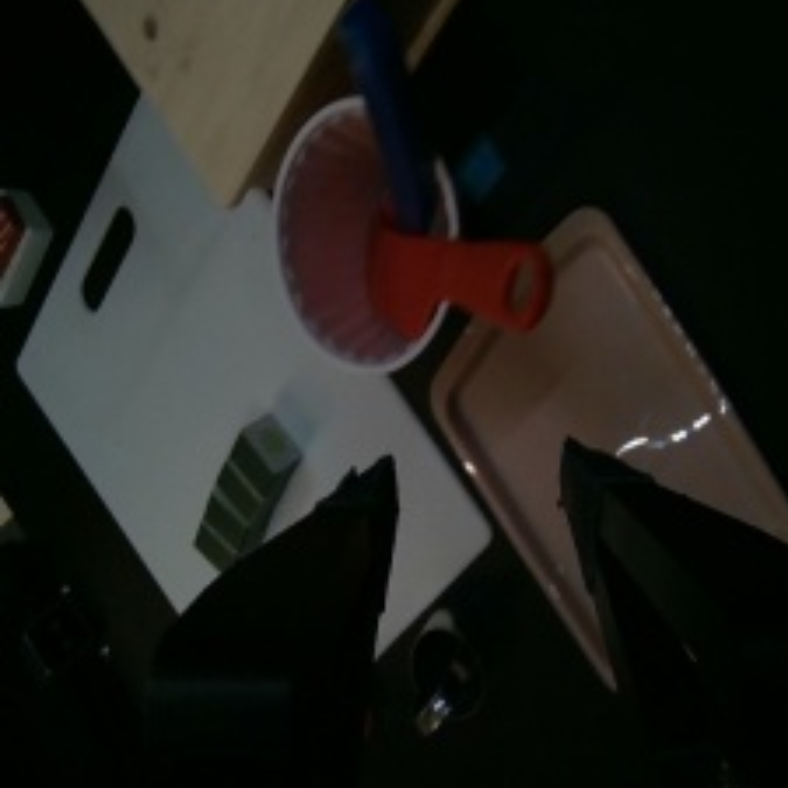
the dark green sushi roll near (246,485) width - 4.2 cm
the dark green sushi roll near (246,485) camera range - 41.0 cm
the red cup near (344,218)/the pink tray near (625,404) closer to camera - the red cup
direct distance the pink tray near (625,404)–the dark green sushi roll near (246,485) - 27.4 cm
